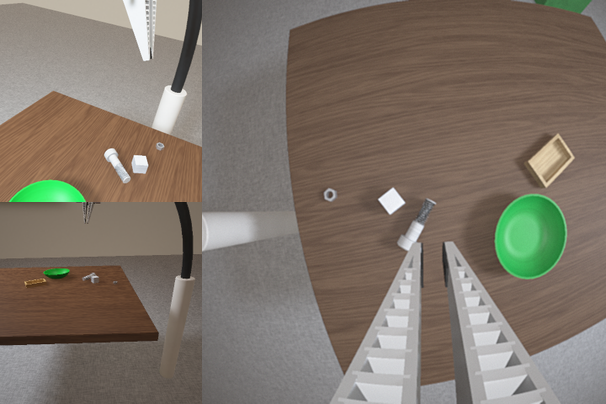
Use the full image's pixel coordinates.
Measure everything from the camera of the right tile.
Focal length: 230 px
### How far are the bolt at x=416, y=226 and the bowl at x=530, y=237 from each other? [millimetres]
209 millimetres

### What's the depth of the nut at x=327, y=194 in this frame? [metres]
0.381 metres

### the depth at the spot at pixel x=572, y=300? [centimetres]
36.3 centimetres

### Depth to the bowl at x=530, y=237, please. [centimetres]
36.8 centimetres

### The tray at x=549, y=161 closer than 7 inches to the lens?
Nope

